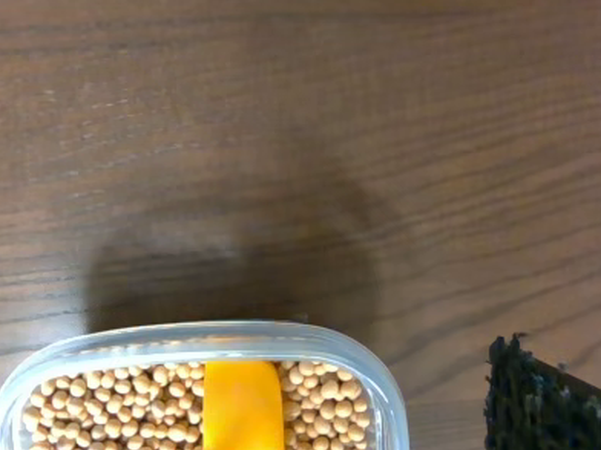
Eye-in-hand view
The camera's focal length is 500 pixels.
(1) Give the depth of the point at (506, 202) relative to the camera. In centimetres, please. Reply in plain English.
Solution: It's roughly 26.0 cm from the lens.
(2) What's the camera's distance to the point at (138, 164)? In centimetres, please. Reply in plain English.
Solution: 23.2 cm from the camera.
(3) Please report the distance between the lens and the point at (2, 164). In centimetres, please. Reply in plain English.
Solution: I'd estimate 22.2 cm.
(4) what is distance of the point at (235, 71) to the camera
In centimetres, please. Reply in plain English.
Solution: The depth is 23.2 cm.
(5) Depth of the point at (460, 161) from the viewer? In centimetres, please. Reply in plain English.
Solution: Depth: 25.3 cm.
